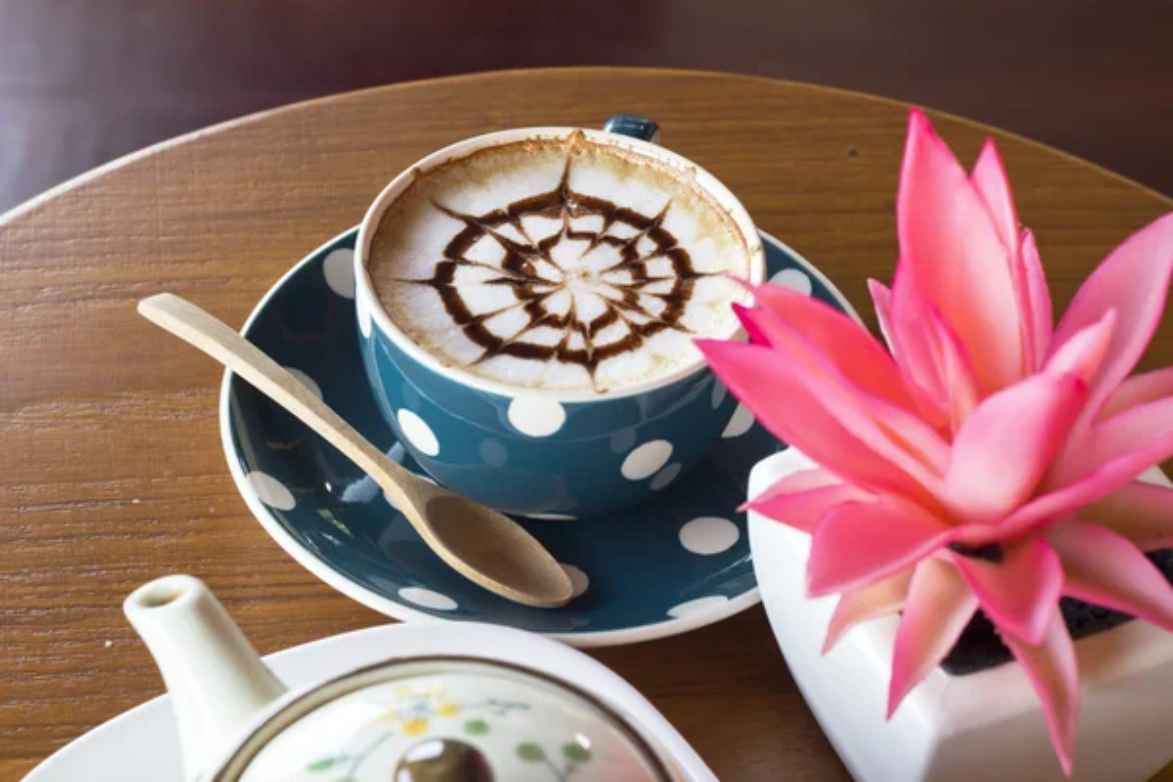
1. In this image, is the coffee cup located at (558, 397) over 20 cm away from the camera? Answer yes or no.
yes
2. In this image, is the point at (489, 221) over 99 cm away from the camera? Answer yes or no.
no
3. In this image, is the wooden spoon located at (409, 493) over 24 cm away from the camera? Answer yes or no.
yes
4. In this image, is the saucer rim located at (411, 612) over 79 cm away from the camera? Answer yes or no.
no
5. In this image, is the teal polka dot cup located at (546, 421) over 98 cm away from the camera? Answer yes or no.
no
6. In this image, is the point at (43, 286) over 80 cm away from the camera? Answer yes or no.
no
